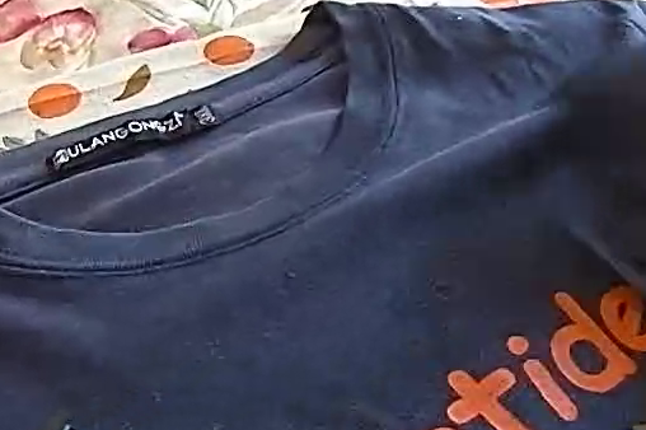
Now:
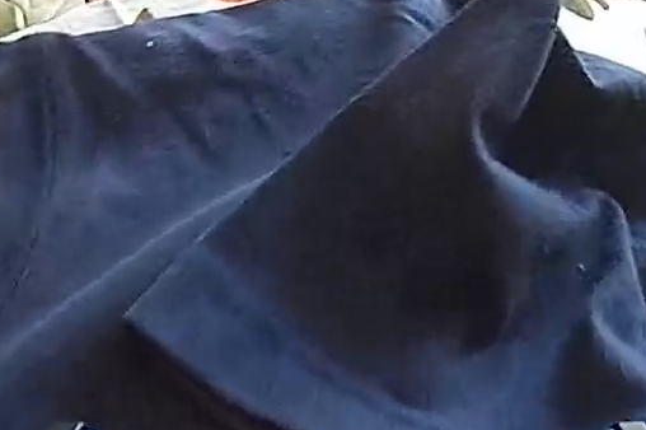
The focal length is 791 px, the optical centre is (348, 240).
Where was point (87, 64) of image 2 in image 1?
[412, 26]
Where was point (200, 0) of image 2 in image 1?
[473, 1]
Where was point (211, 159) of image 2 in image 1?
[507, 95]
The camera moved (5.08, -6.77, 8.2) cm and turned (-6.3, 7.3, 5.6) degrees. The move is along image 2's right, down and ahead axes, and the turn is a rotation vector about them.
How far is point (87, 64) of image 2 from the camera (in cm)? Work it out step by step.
Match in image 1: (412, 26)
Lens distortion: too large to triangulate
Depth ≈ 21.0 cm
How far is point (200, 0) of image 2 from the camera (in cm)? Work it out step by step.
Match in image 1: (473, 1)
Lens distortion: too large to triangulate
Depth ≈ 25.5 cm
